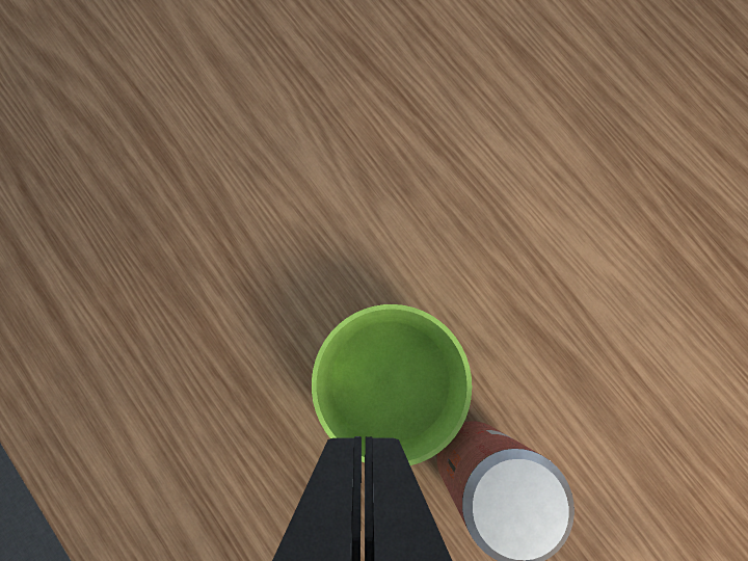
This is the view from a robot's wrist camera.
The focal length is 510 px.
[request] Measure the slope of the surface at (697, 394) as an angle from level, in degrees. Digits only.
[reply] 0
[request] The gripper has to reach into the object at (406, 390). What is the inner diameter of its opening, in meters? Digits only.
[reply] 0.092
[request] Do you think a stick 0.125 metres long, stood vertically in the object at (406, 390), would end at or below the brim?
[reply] no
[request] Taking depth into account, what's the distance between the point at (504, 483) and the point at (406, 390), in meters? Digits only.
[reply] 0.137
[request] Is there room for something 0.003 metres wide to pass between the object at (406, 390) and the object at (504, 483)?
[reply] yes
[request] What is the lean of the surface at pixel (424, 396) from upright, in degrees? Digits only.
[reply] 90
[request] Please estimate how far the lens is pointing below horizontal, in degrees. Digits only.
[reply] 81
